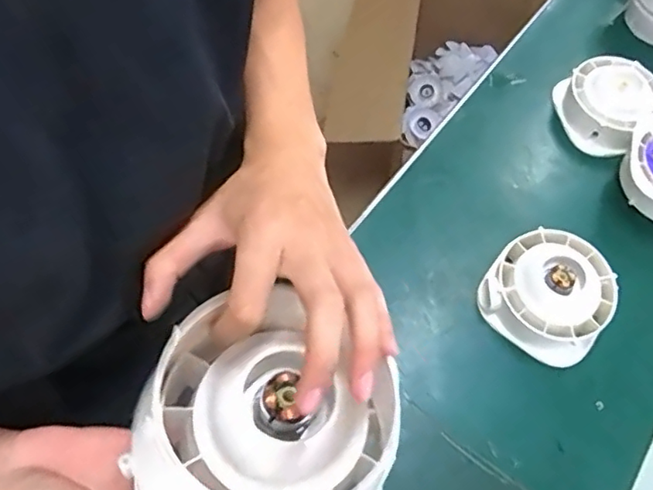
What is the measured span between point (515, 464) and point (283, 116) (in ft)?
1.43

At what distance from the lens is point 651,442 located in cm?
58.7

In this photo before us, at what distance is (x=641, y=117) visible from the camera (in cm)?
71.3

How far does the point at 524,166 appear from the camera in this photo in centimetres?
75.6

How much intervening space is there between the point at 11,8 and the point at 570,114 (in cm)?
72.1

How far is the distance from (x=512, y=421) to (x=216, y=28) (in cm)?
50.3

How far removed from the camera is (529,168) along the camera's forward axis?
2.480ft

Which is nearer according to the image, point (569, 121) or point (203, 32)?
point (203, 32)

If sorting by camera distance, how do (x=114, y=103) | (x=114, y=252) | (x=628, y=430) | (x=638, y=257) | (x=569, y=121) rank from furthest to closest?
(x=569, y=121), (x=638, y=257), (x=628, y=430), (x=114, y=252), (x=114, y=103)

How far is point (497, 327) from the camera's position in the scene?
64.9cm

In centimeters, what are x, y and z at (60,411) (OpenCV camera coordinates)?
(-14.9, 9.3, 35.0)

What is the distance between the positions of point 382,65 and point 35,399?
153.9 cm

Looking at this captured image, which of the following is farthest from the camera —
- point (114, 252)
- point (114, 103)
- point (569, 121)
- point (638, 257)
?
point (569, 121)

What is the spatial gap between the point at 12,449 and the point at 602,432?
537mm

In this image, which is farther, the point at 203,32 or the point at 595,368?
the point at 595,368

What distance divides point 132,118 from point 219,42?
5.8 centimetres

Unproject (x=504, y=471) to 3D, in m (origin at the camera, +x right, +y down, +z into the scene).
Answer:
(0.180, 0.227, 0.584)

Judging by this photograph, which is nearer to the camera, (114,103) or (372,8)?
(114,103)

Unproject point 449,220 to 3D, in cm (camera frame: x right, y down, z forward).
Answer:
(15.8, -3.3, 71.9)

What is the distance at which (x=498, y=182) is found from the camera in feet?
2.46

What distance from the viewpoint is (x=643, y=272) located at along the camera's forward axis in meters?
0.69

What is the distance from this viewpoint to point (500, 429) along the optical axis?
0.60 meters

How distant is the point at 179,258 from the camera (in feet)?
1.06
